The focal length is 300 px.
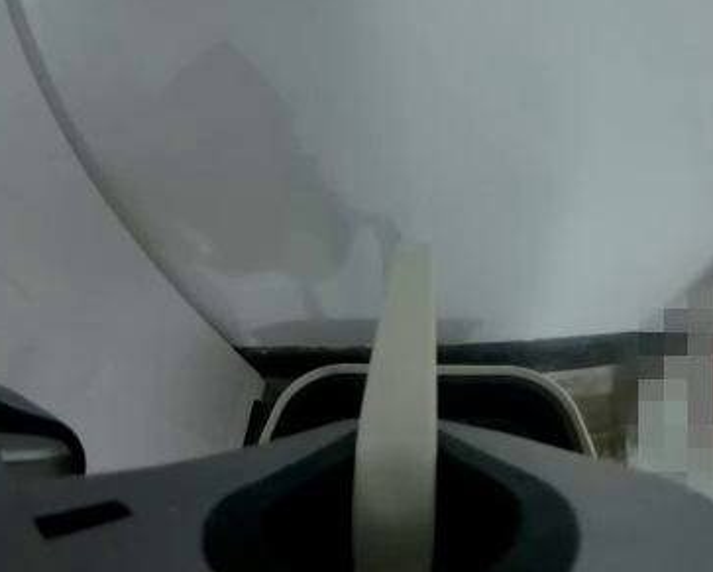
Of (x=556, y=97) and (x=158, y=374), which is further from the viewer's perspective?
(x=158, y=374)

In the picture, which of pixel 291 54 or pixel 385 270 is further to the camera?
pixel 385 270

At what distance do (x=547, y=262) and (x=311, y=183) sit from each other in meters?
0.211

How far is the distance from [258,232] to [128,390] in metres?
0.201

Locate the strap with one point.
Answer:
(395, 441)

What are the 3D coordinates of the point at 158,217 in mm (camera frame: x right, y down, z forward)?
(-183, -61, 246)

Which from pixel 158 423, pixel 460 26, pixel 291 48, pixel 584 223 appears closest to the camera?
pixel 460 26

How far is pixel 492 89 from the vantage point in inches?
5.39

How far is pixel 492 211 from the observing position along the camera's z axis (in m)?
0.201

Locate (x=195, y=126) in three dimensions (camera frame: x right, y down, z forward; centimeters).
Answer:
(-11.2, -10.7, 17.7)

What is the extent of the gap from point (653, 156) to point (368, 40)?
20.7 cm

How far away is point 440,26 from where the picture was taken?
4.61 inches

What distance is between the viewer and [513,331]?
1.054ft

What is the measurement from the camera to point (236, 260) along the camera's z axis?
280mm

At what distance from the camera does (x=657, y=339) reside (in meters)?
0.302

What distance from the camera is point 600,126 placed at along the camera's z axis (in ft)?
0.443

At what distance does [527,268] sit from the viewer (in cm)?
24.1

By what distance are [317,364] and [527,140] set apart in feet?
1.223
